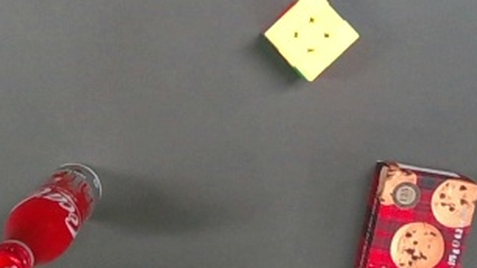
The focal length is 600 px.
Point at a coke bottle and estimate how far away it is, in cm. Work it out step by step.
Location: (45, 222)
Opposite edges: (18, 204), (64, 250)
Apparent size = √((64 − 18)² + (250 − 204)²) = 65 px
True size ≈ 5.0 cm
Distance from the camera = focal length × true size ÷ apparent size = 600 × 5.0 ÷ 65 = 46.2 cm
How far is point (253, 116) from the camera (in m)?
0.564
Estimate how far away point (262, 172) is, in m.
0.570
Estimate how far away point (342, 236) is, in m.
0.577
